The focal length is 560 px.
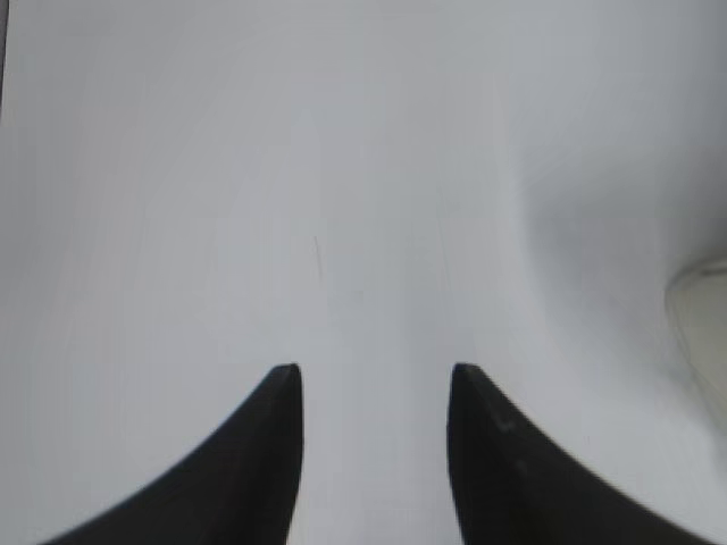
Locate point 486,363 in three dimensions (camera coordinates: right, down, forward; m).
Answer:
(0.089, 0.079, 0.404)

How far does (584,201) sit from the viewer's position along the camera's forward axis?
42.1 cm

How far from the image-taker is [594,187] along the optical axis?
1.385 ft

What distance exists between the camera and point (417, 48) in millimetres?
445

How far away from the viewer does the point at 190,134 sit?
440mm

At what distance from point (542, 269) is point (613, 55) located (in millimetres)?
179

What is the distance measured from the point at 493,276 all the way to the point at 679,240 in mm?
138

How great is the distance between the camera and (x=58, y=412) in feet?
1.341

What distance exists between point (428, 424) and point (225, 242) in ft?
0.660

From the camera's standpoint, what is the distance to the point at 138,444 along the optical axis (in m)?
0.403

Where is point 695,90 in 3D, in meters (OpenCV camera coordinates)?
(0.254, -0.125, 0.432)

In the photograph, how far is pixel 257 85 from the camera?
44.4 centimetres

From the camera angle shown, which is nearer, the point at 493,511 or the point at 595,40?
the point at 493,511

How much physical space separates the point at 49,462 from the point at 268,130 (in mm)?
291

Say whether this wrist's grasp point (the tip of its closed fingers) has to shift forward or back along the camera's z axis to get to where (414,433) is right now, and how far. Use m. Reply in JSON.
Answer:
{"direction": "forward", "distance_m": 0.278}

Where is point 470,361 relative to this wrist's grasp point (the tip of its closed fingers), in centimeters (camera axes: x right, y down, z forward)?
(7.5, 4.2, 28.4)

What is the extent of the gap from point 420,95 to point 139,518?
0.410 m

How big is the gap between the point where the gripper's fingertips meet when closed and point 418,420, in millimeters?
293

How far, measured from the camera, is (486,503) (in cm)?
9.0

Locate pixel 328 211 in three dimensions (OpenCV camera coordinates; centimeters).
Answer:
(-2.6, -3.2, 42.6)

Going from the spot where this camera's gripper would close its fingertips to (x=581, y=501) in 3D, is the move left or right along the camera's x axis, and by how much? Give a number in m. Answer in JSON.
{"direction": "right", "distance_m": 0.025}

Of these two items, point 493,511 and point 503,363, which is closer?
point 493,511

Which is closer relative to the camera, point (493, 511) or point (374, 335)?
point (493, 511)

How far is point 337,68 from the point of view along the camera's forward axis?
0.444m

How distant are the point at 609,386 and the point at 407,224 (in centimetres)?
18.4
